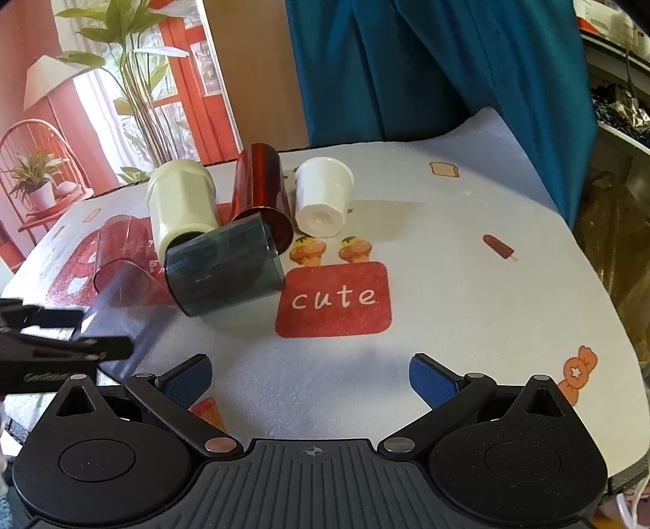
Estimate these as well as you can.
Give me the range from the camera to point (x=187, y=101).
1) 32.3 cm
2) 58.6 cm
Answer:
2
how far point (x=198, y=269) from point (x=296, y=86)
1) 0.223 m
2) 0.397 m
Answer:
2
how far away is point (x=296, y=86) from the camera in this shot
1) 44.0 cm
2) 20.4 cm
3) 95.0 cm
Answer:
1
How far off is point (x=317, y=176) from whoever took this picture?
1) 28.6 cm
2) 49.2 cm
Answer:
1
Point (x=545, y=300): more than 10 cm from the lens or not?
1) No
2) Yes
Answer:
2
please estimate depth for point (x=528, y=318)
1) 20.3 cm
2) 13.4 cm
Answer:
1
